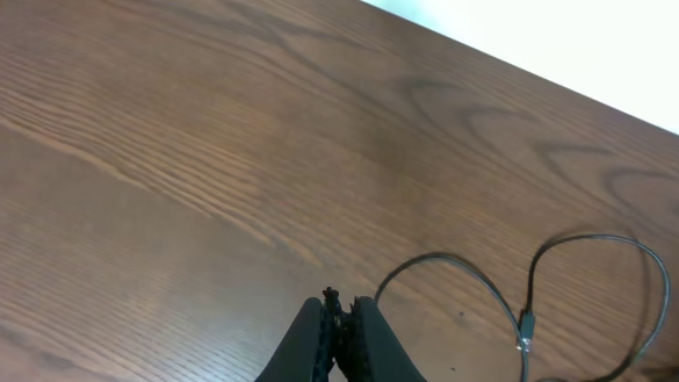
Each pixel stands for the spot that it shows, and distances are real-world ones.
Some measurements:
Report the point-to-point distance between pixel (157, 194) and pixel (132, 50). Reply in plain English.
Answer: 194 millimeters or so.
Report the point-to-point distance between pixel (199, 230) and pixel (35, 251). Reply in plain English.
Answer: 176 millimeters or so.
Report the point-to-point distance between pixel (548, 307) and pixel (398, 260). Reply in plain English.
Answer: 185 millimeters or so.
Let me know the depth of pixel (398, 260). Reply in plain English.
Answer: The depth is 440 millimeters.
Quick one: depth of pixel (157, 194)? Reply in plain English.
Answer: Close to 435 millimeters.
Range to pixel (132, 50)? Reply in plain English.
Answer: Maybe 474 millimeters.
